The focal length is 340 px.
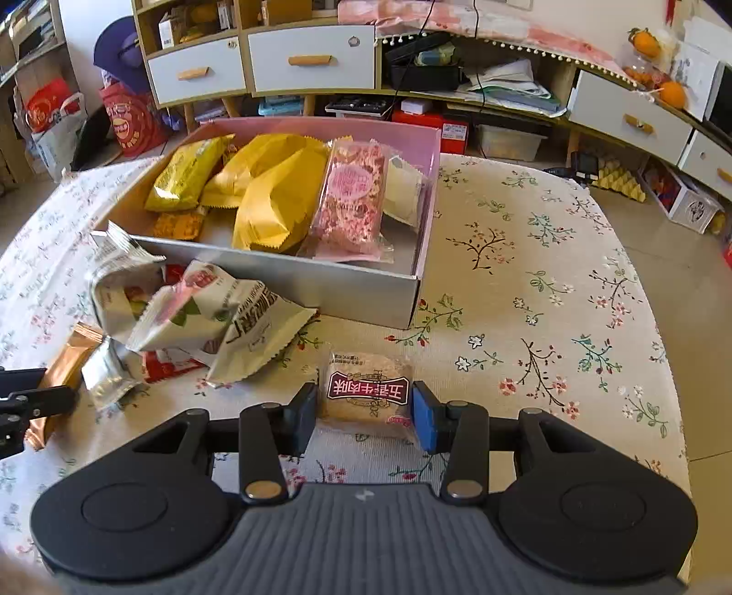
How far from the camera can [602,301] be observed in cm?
21.6

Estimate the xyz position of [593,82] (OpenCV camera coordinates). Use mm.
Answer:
(623, -620, 603)

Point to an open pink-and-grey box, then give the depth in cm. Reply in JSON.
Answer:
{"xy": [320, 284], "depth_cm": 18.5}

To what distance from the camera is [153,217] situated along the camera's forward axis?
0.266m

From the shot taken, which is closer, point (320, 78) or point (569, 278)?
point (569, 278)

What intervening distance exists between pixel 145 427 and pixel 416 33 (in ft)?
3.149

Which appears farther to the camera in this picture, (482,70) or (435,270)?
(482,70)

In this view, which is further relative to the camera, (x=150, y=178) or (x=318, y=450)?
(x=150, y=178)

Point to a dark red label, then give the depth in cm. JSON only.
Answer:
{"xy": [368, 385], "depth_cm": 13.1}

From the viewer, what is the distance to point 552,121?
2.425 ft

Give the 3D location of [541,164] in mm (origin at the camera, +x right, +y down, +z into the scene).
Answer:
(578, -476, 922)

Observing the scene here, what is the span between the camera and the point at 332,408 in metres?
0.127

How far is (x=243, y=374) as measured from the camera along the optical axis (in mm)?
157

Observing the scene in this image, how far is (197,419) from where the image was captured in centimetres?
8.2

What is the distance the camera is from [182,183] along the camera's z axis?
23.7 centimetres

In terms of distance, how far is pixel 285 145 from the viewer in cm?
26.7

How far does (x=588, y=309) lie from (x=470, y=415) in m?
0.187

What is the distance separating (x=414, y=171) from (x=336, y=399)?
0.743 feet

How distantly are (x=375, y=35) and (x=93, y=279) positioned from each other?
89.0 cm
